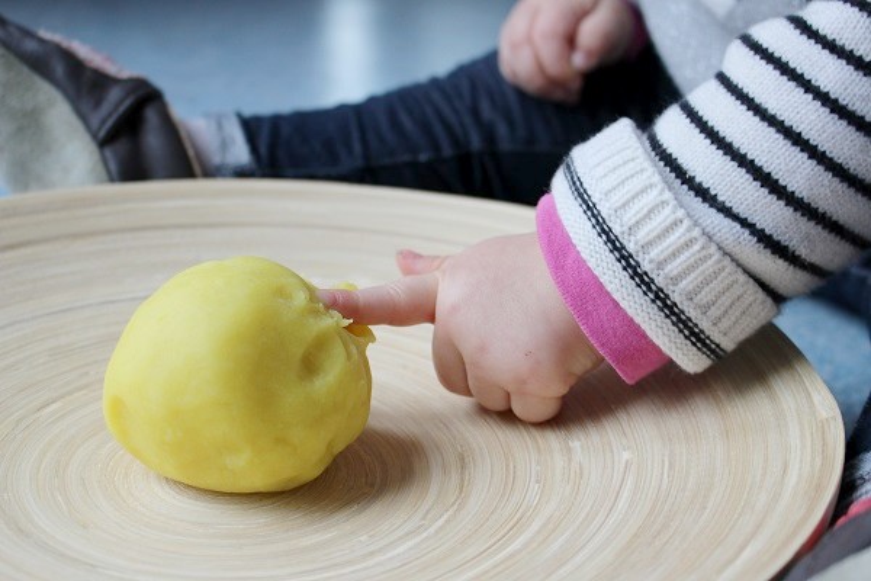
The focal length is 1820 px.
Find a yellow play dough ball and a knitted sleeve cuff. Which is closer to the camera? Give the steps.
Yellow play dough ball: pixel (237, 379), depth ≈ 49.9 cm
Knitted sleeve cuff: pixel (653, 250), depth ≈ 55.0 cm
Depths: 49.9 < 55.0
Answer: yellow play dough ball
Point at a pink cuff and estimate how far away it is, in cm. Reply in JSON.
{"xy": [594, 302], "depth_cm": 55.6}
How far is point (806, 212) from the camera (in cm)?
55.8
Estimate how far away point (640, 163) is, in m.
0.562
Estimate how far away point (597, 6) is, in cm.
81.6
